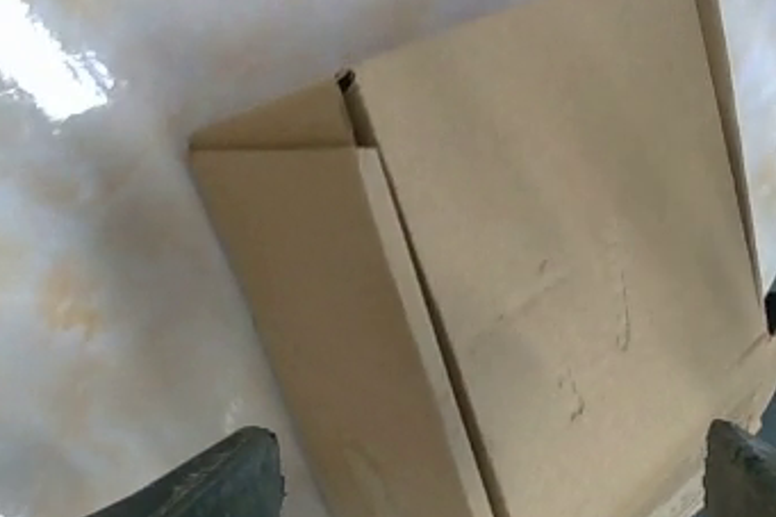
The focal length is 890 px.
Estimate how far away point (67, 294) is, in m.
0.172
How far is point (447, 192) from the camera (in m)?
0.155
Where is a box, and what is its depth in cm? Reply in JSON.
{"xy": [488, 231], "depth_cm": 16.3}
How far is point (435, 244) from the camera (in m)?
0.154
